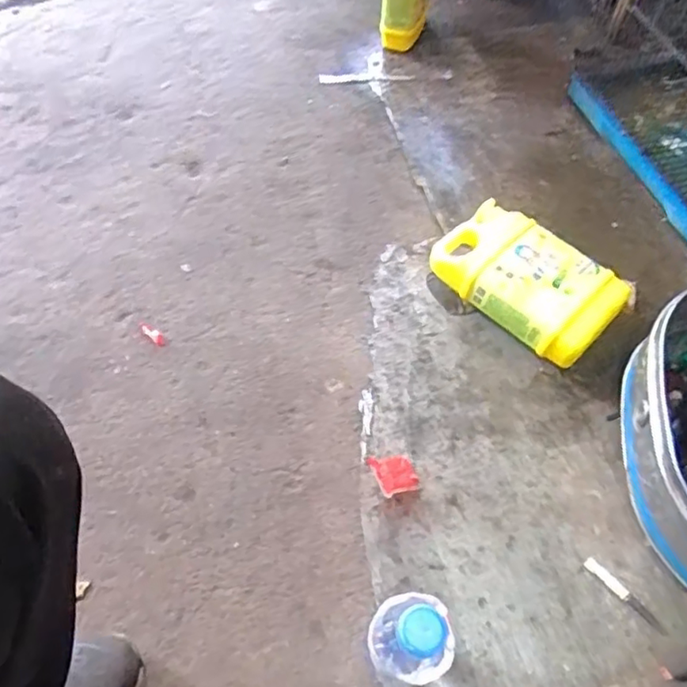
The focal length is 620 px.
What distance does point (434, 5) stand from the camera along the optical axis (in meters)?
1.199

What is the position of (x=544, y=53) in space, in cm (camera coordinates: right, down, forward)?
(36.5, -52.8, 112.8)

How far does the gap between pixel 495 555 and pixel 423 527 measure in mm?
79

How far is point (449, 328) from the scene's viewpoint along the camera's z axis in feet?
2.609

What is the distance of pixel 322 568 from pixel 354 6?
3.264 feet

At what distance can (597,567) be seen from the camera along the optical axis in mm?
645

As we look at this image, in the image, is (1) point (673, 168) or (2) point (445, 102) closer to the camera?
(1) point (673, 168)

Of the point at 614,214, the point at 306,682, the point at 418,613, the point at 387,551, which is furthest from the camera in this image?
the point at 614,214

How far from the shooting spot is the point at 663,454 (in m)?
0.579

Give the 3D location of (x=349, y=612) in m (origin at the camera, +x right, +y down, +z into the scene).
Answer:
(0.006, 0.269, 0.618)

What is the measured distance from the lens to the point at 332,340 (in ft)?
2.588

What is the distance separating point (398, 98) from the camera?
1.047 metres

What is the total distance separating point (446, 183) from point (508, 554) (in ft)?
1.798

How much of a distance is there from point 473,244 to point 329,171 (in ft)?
0.914

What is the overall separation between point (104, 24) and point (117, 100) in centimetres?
24.3

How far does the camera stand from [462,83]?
1061mm

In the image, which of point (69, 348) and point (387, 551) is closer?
point (387, 551)

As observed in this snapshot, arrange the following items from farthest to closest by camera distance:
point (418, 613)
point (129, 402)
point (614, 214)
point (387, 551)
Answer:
point (614, 214)
point (129, 402)
point (387, 551)
point (418, 613)

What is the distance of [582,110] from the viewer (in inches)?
39.41

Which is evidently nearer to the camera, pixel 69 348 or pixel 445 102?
pixel 69 348

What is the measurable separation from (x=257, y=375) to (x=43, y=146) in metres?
0.537

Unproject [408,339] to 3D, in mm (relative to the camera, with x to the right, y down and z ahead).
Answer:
(82, -5, 788)

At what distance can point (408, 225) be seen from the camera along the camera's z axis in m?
0.893
